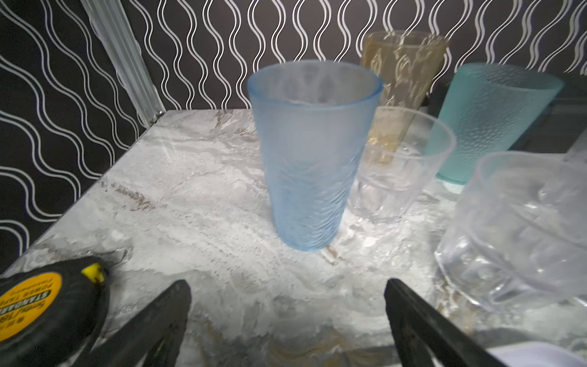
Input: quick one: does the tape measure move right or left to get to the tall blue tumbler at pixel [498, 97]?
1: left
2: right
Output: 2
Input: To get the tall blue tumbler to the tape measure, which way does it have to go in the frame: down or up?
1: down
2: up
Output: 1
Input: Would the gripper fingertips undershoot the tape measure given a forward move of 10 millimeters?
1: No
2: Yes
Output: 2
